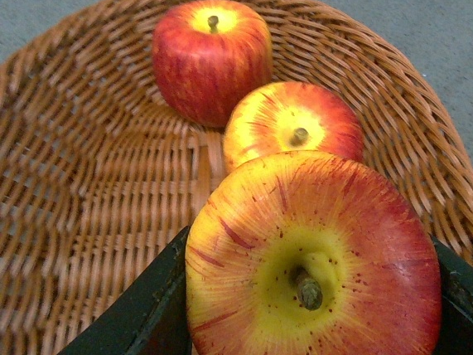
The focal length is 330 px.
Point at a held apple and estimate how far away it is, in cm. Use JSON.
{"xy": [314, 259], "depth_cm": 7.6}
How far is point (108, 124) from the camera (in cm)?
21.2
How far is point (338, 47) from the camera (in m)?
0.22
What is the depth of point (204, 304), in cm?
7.3
